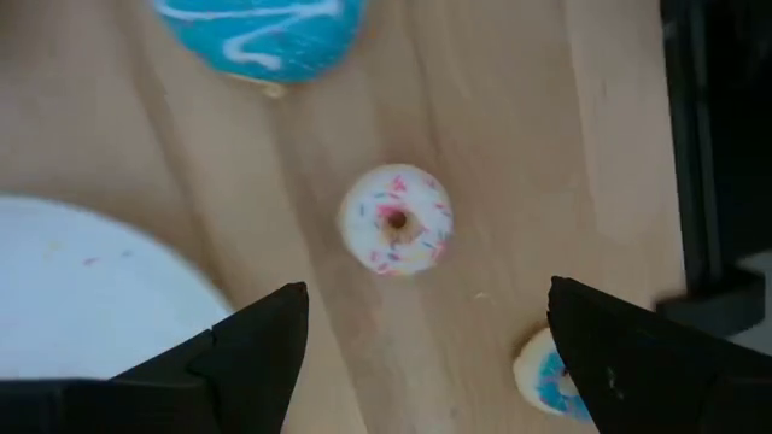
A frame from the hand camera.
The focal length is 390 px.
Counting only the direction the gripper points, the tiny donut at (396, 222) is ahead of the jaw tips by 3 in.
